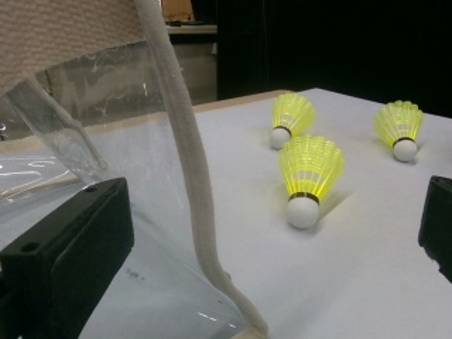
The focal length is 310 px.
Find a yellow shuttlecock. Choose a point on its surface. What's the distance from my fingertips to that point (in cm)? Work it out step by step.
Where the fingertips would meet: at (270, 189), depth ≈ 11.4 cm
Yellow shuttlecock: at (310, 158), depth ≈ 27.2 cm
Forward = object depth - fingertip depth = 27.2 - 11.4 = 15.8 cm
Right of the fingertips ≈ 4.8 cm
Down from the fingertips ≈ -1.7 cm
Distance = √(forward² + right² + down²) = √(15.8² + 4.8² + (-1.7)²) = 16.6 cm
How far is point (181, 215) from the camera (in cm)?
26.8
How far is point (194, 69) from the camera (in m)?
1.61
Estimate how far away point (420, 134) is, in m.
0.47
